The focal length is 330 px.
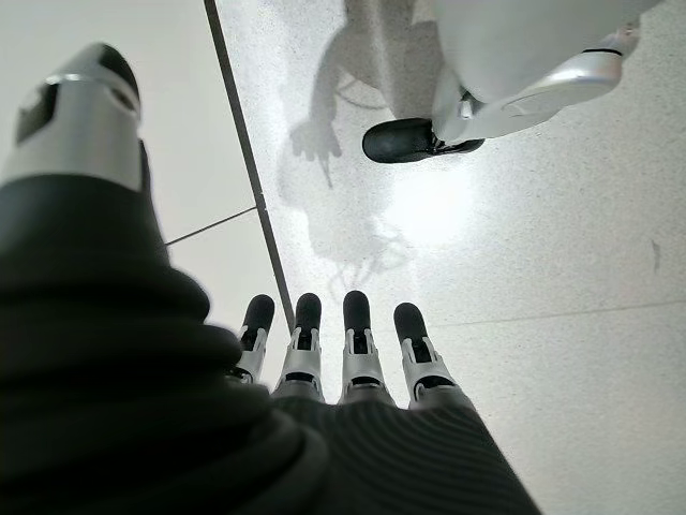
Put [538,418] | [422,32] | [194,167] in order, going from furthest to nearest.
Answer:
[538,418]
[422,32]
[194,167]

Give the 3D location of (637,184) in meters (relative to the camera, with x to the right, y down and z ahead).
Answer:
(0.484, -0.081, 0.530)

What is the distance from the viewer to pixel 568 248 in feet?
1.86

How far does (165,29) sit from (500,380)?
2.417 feet

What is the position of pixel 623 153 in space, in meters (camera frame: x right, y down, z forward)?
(0.457, -0.126, 0.523)

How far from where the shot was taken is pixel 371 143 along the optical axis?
530 mm

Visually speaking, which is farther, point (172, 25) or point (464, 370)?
point (464, 370)

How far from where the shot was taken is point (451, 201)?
57.3 centimetres

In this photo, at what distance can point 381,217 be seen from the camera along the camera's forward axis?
59.3 centimetres

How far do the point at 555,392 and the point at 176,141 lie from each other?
0.74 meters

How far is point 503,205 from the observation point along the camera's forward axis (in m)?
0.56

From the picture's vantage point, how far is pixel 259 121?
22.58 inches

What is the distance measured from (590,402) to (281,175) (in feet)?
2.24

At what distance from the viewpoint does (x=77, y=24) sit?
25.6 centimetres

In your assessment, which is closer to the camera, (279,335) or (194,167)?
(194,167)

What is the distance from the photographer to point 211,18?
49.3 cm

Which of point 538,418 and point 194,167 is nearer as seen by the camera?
point 194,167

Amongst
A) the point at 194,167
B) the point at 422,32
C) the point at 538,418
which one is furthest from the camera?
the point at 538,418

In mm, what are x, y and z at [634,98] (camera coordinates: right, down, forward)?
(456, -202, 505)

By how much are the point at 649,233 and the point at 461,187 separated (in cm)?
29.1

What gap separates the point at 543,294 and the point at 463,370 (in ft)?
0.64

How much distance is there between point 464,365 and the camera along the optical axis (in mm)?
633

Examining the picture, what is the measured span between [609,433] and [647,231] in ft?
1.23
